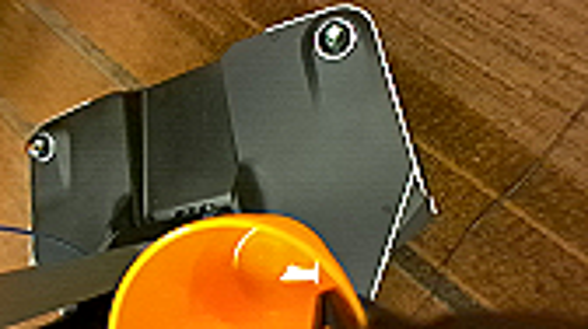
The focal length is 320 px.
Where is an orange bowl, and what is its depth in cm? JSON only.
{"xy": [232, 274], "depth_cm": 16.0}
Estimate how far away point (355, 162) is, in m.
0.402
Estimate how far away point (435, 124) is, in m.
0.624
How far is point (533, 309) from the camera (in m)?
0.574
